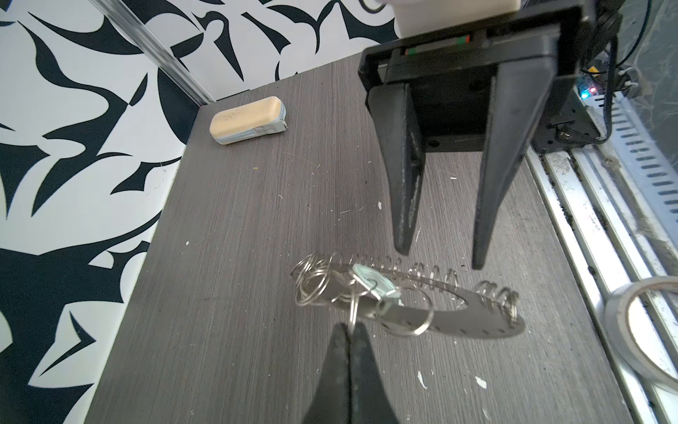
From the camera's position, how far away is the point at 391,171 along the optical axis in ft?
0.38

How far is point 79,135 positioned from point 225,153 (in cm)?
24.9

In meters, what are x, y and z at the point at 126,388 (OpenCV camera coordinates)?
(-0.354, 0.278, 0.378)

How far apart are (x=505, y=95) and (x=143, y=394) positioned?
56.2 cm

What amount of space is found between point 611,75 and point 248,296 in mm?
559

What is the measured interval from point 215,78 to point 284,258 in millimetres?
578

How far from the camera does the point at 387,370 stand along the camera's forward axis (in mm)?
278

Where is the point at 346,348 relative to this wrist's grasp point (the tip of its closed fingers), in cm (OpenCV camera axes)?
(0.0, -0.7, -1.7)

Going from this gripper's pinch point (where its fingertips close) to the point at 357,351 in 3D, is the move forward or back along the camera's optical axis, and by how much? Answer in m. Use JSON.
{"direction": "back", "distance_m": 0.019}

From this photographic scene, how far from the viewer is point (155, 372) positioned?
1.222ft

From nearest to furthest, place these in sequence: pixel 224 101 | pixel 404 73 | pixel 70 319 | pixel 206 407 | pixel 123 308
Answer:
pixel 404 73 → pixel 206 407 → pixel 70 319 → pixel 123 308 → pixel 224 101

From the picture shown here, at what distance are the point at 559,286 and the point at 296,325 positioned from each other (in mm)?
322

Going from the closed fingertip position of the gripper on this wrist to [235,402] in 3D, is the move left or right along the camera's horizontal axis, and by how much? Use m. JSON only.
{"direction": "left", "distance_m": 0.150}

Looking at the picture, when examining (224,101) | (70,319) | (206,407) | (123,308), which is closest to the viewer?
(206,407)

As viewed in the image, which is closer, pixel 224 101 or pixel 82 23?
pixel 82 23

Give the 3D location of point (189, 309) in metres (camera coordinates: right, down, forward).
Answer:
(-0.270, 0.170, 0.402)

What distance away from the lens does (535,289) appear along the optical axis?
266 mm

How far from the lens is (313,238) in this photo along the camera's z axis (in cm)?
38.2

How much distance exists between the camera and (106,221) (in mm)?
468

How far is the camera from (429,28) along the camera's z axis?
12.5cm

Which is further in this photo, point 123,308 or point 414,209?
point 123,308

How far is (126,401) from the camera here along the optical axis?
36.9 cm

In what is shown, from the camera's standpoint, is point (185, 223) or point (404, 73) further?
point (185, 223)

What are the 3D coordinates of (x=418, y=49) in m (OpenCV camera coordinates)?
(0.036, -0.073, 0.121)

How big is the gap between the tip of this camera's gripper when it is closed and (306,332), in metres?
0.26

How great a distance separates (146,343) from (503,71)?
0.58 m

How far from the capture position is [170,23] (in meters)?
0.56
